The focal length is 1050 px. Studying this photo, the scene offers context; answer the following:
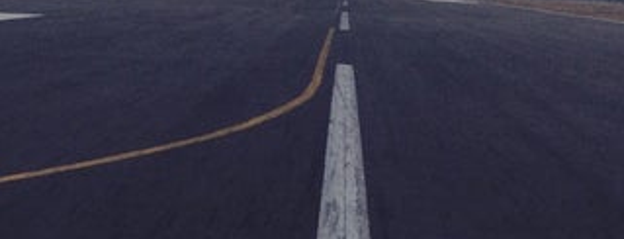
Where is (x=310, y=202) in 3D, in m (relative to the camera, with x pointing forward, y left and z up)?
(6.91, 0.01, -0.55)

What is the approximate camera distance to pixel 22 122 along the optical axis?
9948 millimetres

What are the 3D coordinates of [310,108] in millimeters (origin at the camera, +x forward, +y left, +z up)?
(11852, 22, 123)

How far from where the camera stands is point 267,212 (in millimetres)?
6610

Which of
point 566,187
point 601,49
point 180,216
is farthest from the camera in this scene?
point 601,49

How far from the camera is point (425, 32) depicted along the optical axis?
29786mm

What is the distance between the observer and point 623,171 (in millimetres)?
8815

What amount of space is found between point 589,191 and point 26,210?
13.5ft

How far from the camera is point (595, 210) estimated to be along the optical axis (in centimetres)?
719

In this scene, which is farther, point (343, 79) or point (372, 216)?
point (343, 79)

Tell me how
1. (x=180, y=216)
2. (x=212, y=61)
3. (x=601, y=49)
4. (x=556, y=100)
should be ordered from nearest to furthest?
(x=180, y=216)
(x=556, y=100)
(x=212, y=61)
(x=601, y=49)

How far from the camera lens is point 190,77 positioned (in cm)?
1472

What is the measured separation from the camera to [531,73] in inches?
717

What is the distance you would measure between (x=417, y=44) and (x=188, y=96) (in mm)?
12647

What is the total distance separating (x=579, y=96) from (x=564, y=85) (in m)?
1.65

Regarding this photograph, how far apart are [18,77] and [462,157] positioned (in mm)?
7058

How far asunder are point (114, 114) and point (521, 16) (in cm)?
3988

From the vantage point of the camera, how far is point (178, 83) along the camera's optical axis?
1391 centimetres

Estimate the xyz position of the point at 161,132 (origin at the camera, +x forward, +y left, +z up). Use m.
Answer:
(9.75, 1.40, -0.12)

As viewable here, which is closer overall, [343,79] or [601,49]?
[343,79]

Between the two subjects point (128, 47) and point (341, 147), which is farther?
point (128, 47)

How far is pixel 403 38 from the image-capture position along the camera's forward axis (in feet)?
86.9

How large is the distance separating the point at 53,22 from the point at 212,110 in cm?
1571
